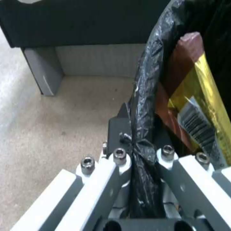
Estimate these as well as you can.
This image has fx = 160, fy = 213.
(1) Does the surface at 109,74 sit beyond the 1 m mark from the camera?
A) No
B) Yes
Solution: A
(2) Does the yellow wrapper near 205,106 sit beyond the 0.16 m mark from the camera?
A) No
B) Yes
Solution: A
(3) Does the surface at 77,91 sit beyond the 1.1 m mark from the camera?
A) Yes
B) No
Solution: B
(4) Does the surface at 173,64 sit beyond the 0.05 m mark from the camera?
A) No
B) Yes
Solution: B
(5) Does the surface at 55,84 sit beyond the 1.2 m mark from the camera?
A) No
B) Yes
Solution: A
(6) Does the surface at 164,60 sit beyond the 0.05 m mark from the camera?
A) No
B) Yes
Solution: B
